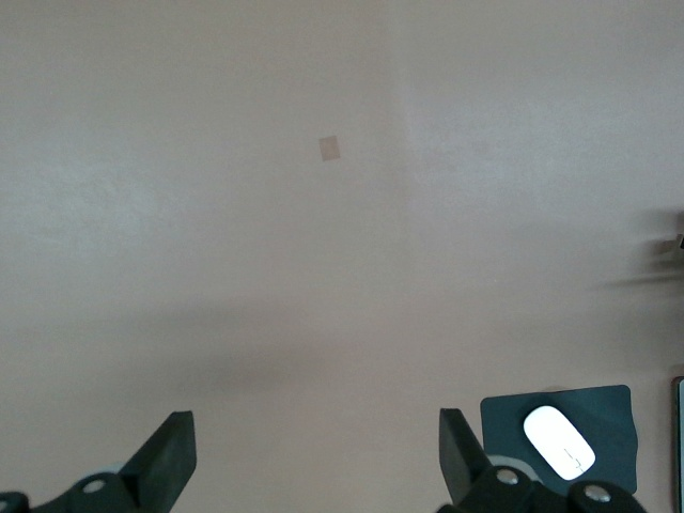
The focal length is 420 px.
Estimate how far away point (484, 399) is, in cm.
56.5
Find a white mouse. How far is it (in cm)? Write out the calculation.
Position in the image: (559, 444)
Edges: (532, 411), (584, 472)
Apparent size = sqrt((584 - 532)**2 + (472 - 411)**2) = 80 px
Actual size ~ 11.1 cm
Distance from the camera = focal length * actual size / apparent size = 420 * 11.1 / 80 = 58.3 cm
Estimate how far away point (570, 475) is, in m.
0.558
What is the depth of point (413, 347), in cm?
56.0
